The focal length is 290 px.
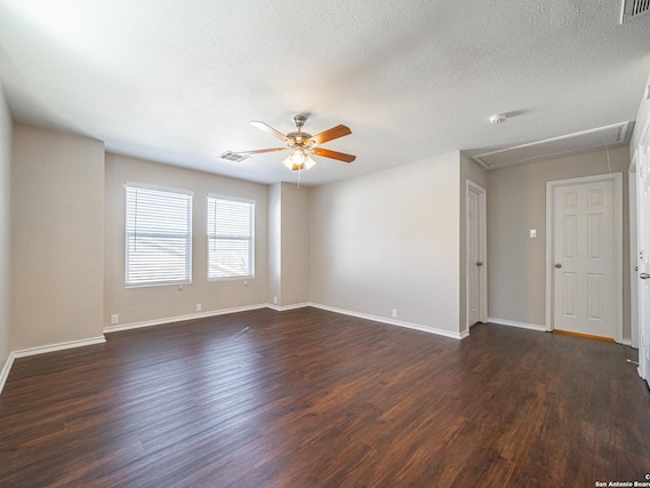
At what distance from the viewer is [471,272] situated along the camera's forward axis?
453 centimetres

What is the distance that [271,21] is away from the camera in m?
1.76

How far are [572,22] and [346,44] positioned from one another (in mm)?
1381

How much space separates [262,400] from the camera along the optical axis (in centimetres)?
238

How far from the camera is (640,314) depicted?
297 centimetres

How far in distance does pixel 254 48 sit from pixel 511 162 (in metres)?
4.27

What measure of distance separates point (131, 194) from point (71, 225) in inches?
41.7

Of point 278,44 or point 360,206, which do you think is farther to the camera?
point 360,206

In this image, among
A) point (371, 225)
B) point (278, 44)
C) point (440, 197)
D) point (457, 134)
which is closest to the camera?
point (278, 44)

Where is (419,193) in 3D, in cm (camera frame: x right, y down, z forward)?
(149, -79, 449)

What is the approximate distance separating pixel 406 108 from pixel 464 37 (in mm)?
946

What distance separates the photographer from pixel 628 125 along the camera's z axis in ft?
10.1

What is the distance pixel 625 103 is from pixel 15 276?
655cm

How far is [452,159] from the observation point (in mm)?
4066

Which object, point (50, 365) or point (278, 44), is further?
point (50, 365)

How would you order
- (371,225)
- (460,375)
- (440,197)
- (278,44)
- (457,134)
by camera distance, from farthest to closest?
(371,225)
(440,197)
(457,134)
(460,375)
(278,44)

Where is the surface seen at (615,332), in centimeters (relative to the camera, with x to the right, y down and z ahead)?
(387, 117, 378)

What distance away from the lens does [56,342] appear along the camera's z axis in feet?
11.5

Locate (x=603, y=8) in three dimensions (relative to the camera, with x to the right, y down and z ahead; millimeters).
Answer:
(1607, -1355, 1634)

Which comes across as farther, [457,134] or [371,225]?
[371,225]

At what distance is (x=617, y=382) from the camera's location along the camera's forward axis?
2.65 meters

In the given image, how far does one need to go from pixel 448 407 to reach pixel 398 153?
10.6 feet

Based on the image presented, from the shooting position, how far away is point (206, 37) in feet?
6.25
